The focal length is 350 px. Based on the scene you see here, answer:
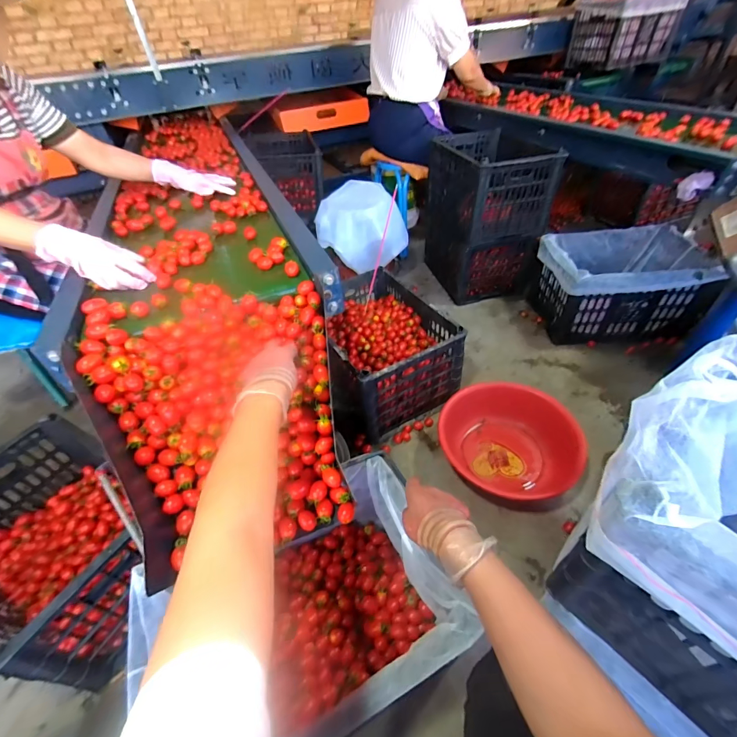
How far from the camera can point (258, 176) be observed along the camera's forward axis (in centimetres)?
108.8

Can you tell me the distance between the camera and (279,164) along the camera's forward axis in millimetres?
1577

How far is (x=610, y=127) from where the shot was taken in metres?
1.231

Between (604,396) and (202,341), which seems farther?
(604,396)

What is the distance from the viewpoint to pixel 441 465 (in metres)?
0.965

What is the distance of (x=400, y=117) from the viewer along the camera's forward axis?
59.83 inches

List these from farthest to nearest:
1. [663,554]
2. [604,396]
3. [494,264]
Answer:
[494,264] → [604,396] → [663,554]

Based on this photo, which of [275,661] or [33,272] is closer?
[275,661]

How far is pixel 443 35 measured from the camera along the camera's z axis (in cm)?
136.6

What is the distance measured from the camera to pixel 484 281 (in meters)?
1.498

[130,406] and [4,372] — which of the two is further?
[4,372]

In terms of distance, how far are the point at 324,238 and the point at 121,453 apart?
1.232 m

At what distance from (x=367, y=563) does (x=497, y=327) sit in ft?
3.200

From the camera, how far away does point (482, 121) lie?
163.3cm

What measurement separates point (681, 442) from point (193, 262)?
0.853 metres

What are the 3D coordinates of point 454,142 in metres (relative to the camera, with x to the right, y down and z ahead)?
(0.363, -0.951, 1.478)

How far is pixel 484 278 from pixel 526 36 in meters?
1.679

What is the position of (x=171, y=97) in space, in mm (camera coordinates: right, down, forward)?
(-939, -1287, 1674)

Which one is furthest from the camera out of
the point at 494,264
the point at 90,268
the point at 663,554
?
the point at 494,264

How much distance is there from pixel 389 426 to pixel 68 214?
1.053 m

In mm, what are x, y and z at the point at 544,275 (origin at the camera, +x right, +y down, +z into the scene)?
(689, -363, 1379)

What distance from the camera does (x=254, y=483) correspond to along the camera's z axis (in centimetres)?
35.7

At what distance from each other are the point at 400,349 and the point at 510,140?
110.8cm
